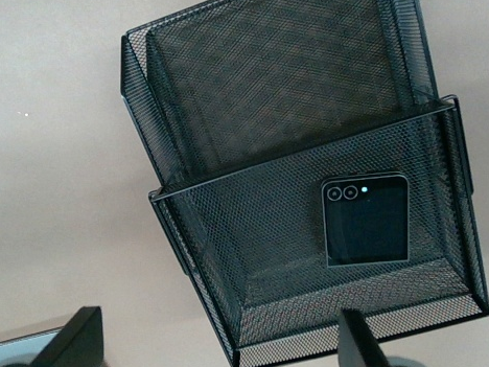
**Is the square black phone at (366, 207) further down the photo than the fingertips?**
Nope.

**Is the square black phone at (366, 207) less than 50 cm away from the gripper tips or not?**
Yep.

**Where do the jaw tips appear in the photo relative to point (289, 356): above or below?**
Above.

